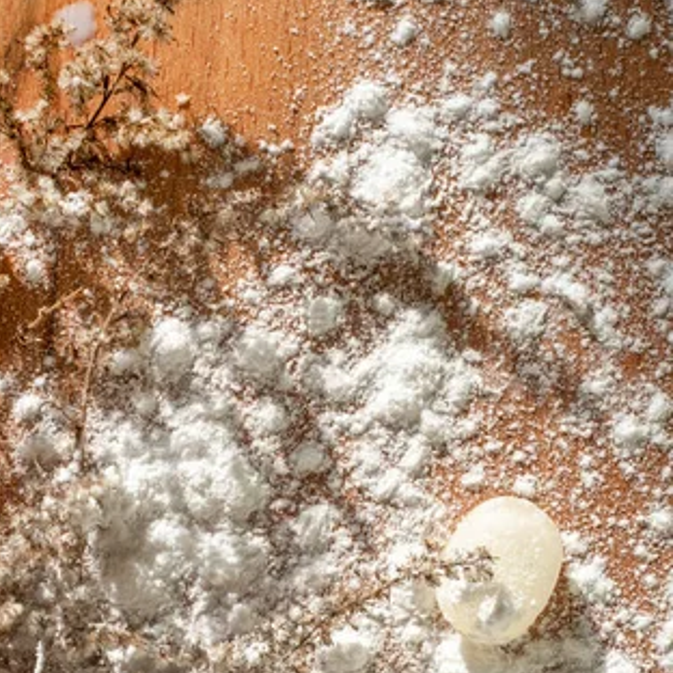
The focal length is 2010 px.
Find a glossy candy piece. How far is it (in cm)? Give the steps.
Position in the image: (499, 570)
Opposite edges: (473, 639), (527, 499)
Size in pixels = sqrt((527 - 473)**2 + (639 - 499)**2) = 150 px
True size ~ 2.3 cm
Depth = focal length * true size / size in pixels = 2010 * 2.3 / 150 = 30.8 cm
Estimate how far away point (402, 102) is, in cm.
31.4
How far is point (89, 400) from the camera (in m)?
0.314
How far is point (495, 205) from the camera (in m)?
0.313
